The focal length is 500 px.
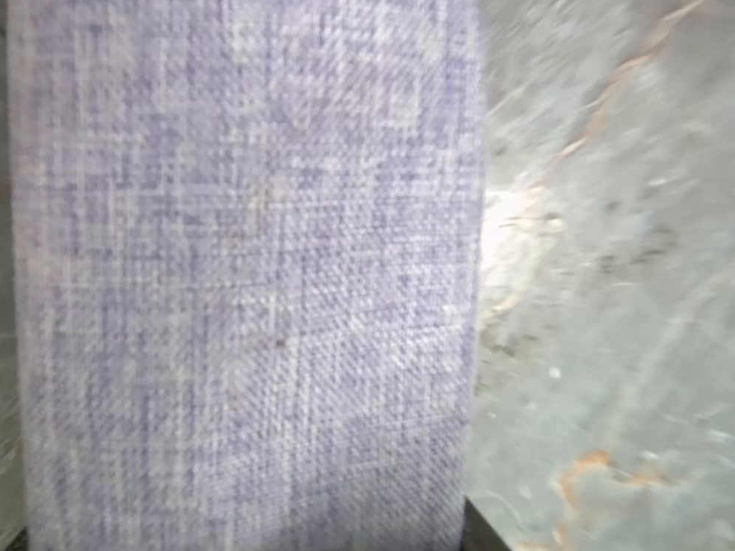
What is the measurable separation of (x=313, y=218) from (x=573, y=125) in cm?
7.7

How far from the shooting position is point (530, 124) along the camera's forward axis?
11.1 cm

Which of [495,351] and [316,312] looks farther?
[495,351]

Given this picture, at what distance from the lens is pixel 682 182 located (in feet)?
0.411

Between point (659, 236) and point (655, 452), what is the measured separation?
0.048 m

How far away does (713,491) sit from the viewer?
0.478 ft

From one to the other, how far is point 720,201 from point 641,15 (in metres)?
0.043

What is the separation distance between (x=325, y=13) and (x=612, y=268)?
0.302 feet

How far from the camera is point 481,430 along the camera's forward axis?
123 millimetres

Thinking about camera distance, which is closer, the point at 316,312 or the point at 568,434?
the point at 316,312

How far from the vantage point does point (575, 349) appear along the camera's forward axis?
0.126 m

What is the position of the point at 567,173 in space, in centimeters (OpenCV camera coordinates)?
(4.0, -2.0, 11.6)

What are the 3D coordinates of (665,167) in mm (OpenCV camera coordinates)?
(61, -22, 123)

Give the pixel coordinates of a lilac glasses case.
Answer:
(244,204)

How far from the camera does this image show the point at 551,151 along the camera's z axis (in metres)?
0.114

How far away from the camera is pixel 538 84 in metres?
0.110

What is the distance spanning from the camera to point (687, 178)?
0.412ft

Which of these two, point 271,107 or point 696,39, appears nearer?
point 271,107
